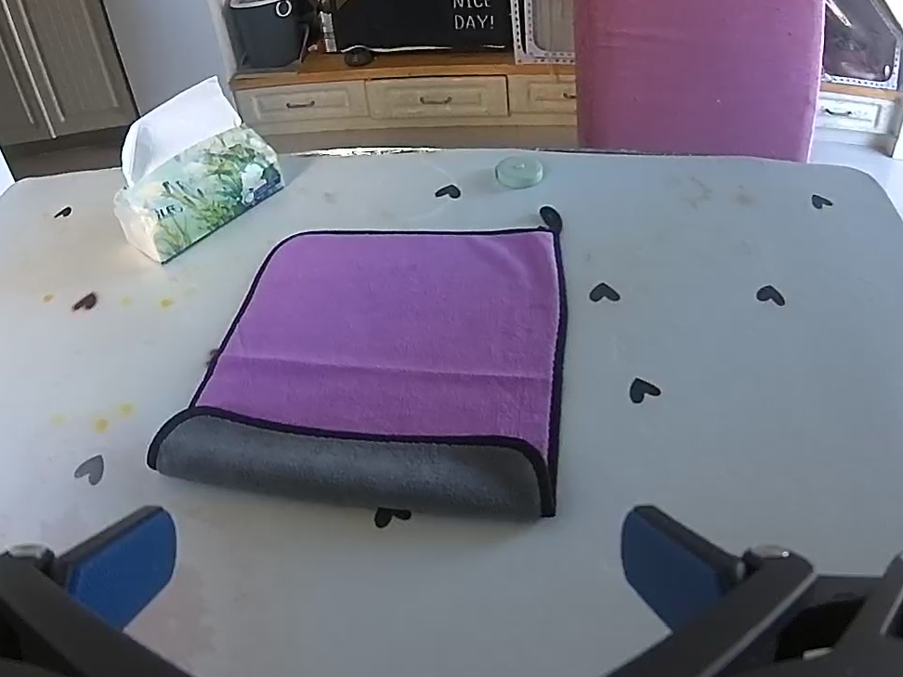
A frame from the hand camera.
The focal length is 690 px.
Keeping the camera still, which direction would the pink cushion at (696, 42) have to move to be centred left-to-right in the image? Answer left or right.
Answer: Left
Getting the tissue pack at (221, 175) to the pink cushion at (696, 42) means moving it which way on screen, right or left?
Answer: Right
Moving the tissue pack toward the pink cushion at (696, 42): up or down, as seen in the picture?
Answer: Up
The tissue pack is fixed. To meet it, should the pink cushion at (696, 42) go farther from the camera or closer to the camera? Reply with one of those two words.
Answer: Closer
